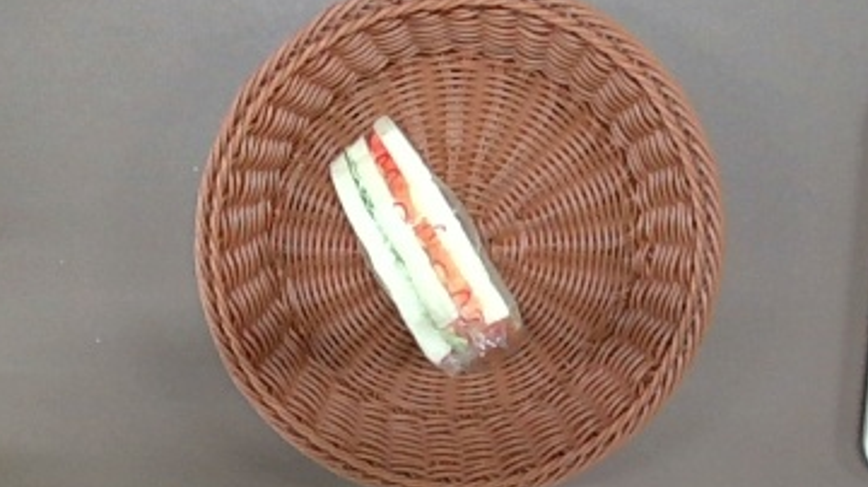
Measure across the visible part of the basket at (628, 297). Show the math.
Physical size ≈ 29.0 cm
Edges: (196, 237), (722, 237)
Size in the image = 722 - 196 = 526 px
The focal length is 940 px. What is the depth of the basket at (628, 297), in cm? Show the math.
Depth = focal length * physical size / size in the image = 940 * 29.0 / 526 = 51.8 cm
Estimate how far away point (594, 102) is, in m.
0.535
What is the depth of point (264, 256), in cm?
55.6
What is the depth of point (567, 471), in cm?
55.7
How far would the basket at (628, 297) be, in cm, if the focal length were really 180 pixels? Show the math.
Depth = focal length * physical size / size in the image = 180 * 29.0 / 526 = 9.9 cm
